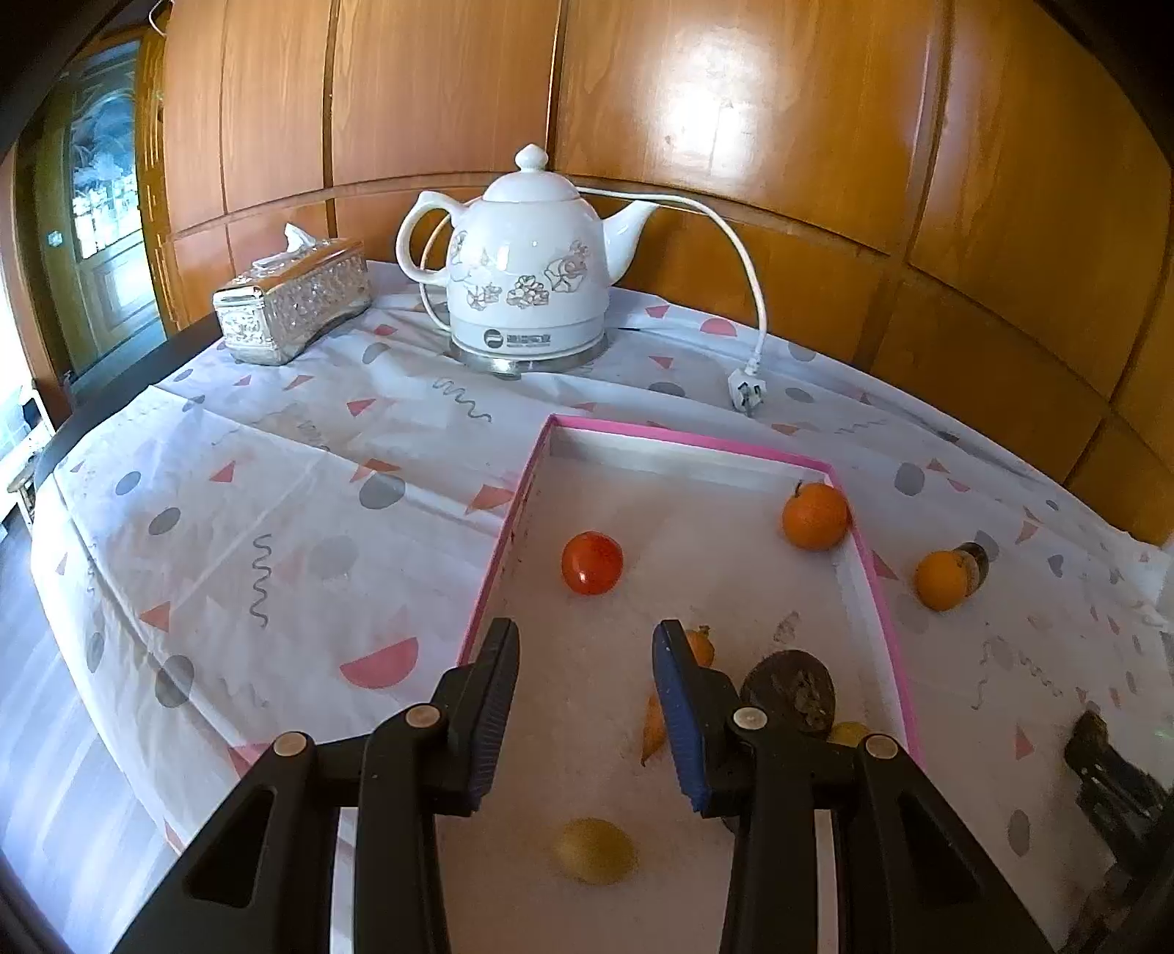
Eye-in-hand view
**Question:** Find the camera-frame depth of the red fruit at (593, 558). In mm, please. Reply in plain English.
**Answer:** The red fruit at (593, 558) has a depth from the camera of 200 mm.

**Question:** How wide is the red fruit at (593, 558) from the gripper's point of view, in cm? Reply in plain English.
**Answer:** To fit around the red fruit at (593, 558), the fingers should spread 2.8 cm.

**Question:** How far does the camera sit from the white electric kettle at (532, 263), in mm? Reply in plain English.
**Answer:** The z-distance from the camera to the white electric kettle at (532, 263) is 308 mm.

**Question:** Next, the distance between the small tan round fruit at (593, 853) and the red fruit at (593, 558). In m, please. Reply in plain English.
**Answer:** The distance separating the small tan round fruit at (593, 853) and the red fruit at (593, 558) is roughly 0.124 m.

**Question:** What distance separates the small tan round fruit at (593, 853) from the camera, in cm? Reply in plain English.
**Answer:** The small tan round fruit at (593, 853) sits 12.1 cm from the camera.

